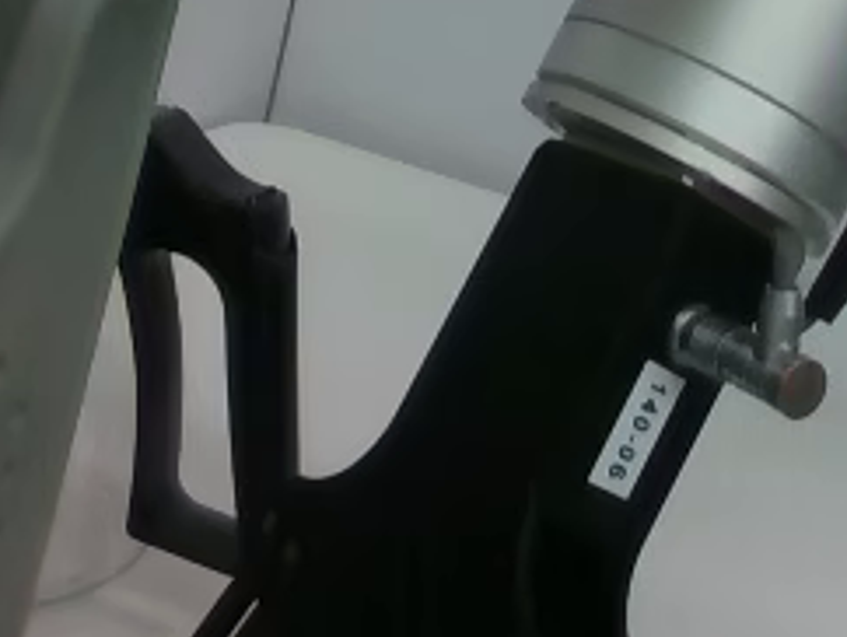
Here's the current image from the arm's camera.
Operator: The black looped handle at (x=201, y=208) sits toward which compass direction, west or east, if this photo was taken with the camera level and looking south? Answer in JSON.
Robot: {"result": "east"}
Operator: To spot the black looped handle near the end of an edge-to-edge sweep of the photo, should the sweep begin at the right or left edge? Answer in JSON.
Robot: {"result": "right"}
